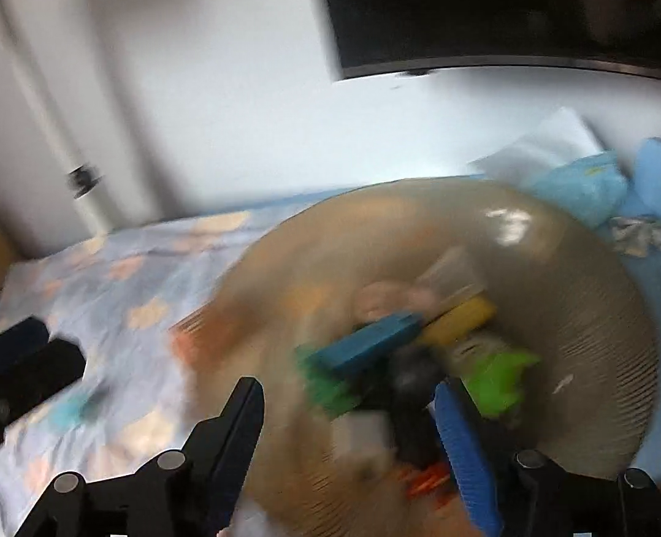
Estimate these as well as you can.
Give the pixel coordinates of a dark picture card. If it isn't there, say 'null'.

null

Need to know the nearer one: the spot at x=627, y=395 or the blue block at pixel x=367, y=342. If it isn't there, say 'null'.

spot at x=627, y=395

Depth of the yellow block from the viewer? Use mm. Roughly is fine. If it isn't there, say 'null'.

258

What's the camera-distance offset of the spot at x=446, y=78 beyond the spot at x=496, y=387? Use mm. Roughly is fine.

161

